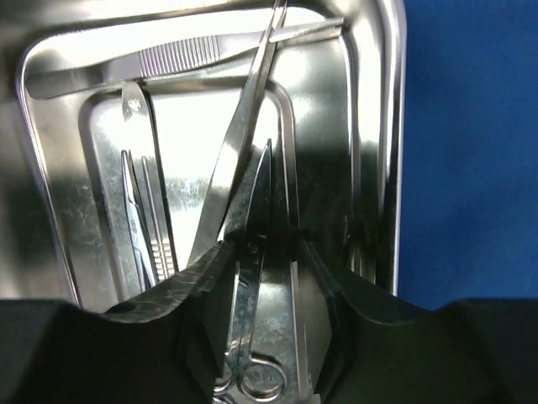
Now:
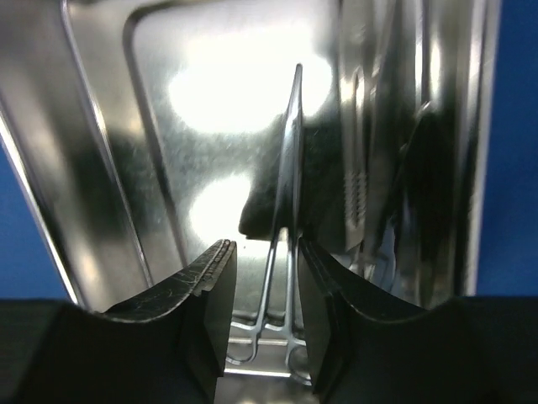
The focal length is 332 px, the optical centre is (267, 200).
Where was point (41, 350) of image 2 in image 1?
on the gripper
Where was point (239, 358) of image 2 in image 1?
out of view
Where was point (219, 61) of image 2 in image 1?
[170, 137]
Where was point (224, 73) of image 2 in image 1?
[174, 147]
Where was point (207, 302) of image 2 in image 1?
on the gripper
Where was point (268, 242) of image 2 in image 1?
hidden
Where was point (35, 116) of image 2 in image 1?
out of view
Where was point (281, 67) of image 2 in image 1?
[227, 146]
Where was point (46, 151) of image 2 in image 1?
out of view
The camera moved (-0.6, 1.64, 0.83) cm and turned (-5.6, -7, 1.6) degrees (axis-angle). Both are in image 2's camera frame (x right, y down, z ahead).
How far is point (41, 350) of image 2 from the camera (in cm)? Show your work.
Match in image 1: it moves with the camera, so can't triangulate
Depth by eye: about 3.0 cm
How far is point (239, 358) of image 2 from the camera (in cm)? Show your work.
Match in image 1: out of view, so can't triangulate
Depth by eye: about 18.9 cm
